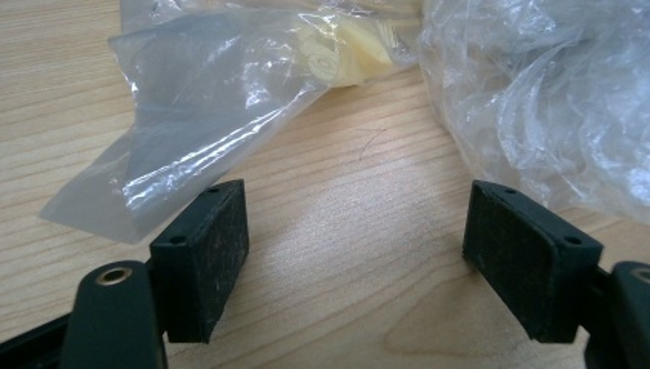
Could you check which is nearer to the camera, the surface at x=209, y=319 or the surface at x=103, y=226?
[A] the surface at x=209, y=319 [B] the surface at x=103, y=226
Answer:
A
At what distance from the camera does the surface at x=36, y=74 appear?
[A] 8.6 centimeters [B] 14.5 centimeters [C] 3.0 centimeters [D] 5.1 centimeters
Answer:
B
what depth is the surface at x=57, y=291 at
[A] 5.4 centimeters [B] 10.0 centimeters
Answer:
B
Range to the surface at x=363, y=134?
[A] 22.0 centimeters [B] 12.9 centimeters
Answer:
B
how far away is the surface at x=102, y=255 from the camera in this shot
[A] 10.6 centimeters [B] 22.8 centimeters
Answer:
A
